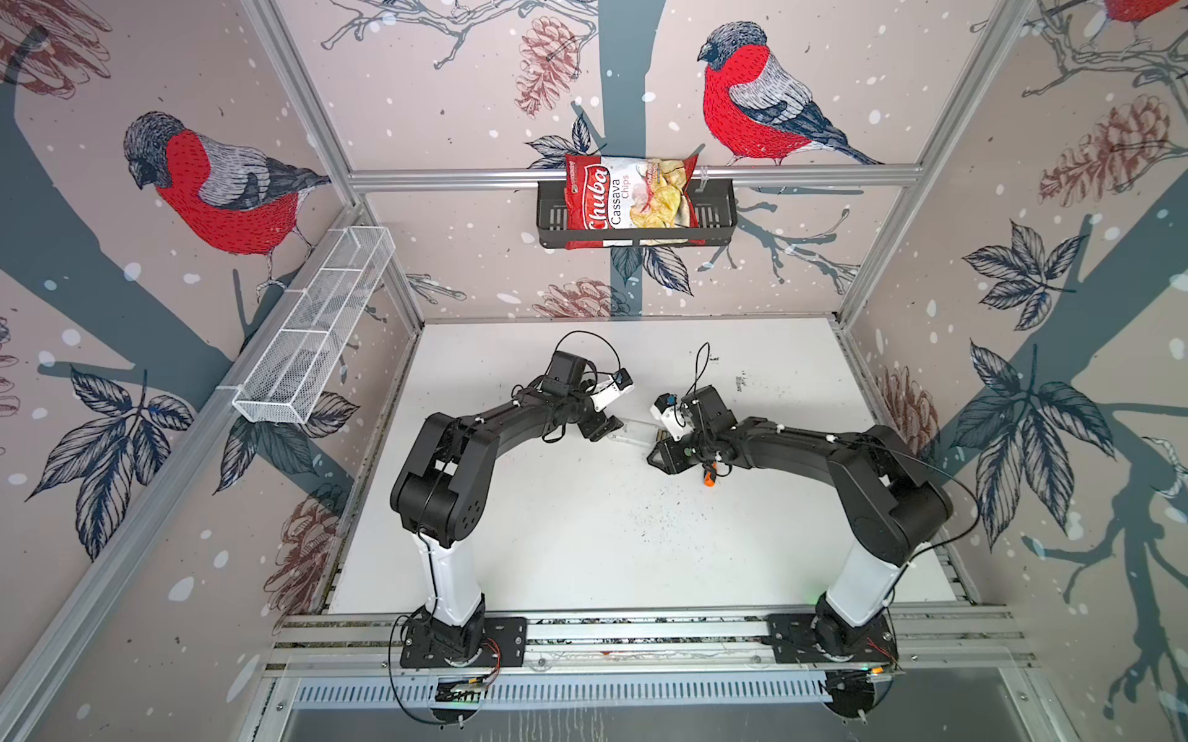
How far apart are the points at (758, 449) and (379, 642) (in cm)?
70.6
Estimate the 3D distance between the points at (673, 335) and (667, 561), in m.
0.616
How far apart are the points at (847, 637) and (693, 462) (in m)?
0.337
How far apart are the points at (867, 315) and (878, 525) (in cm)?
86.0
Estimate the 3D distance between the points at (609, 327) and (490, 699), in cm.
86.2
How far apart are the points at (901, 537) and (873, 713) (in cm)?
42.9
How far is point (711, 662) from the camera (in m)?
0.735
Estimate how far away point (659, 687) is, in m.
0.710
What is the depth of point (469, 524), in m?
0.524
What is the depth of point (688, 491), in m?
0.921
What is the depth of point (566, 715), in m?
0.684
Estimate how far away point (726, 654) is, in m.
0.736
